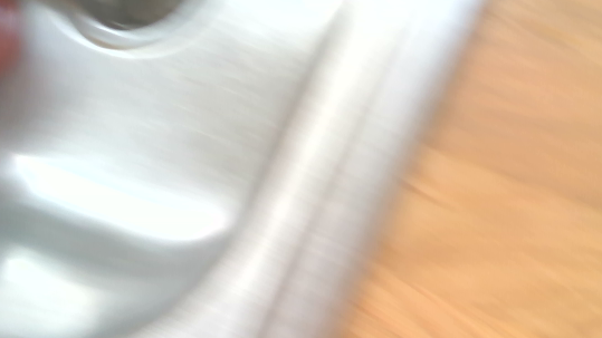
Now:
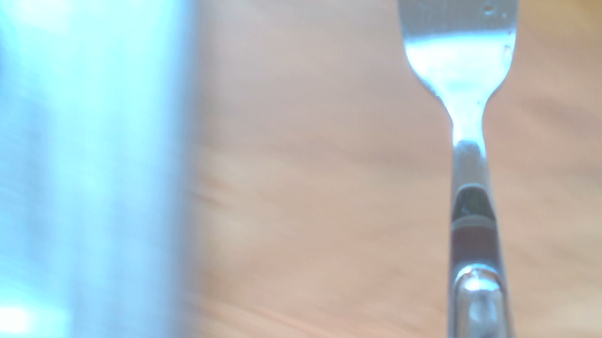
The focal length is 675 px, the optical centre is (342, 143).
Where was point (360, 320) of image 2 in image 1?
[507, 324]
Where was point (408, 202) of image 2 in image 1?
[582, 231]
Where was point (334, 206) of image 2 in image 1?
[511, 216]
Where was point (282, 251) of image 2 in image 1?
[452, 242]
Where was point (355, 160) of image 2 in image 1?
[543, 179]
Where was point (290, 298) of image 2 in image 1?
[449, 286]
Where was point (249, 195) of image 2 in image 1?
[436, 184]
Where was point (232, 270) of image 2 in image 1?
[404, 246]
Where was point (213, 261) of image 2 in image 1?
[389, 233]
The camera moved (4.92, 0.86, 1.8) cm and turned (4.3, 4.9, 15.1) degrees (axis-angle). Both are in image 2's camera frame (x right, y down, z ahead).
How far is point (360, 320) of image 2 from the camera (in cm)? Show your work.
Match in image 1: (507, 324)
Lens distortion: small
Corrected for the turn = (507, 324) rotated by (-4.3, -4.9, -15.1) degrees = (498, 332)
Disparity in x = 498 - 360 = 138 px
Pixels from centre = 498 - 342 = 156 px
Depth = (focal length × move right - pixels from centre × move ahead) / disparity = (675 × 4.92 - 156 × 1.8) / 138 = (3321 - 280.8) / 138 = 3040.2 / 138 = 22.0 cm
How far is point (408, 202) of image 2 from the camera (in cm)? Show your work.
Match in image 1: (582, 231)
Lens distortion: small
Corrected for the turn = (582, 231) rotated by (-4.3, -4.9, -15.1) degrees = (542, 222)
Disparity in x = 542 - 408 = 134 px
Pixels from centre = 542 - 342 = 200 px
Depth = (focal length × move right - pixels from centre × move ahead) / disparity = (675 × 4.92 - 200 × 1.8) / 134 = (3321 - 360) / 134 = 2961 / 134 = 22.1 cm
